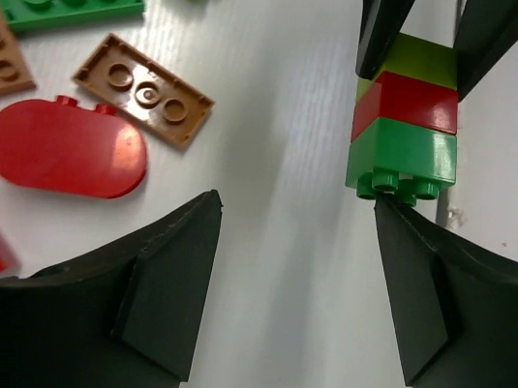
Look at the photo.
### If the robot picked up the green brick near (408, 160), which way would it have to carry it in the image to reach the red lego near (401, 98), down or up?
Up.

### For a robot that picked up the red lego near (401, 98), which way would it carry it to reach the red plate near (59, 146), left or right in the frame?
Left.

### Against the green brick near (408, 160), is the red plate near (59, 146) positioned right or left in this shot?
Left.

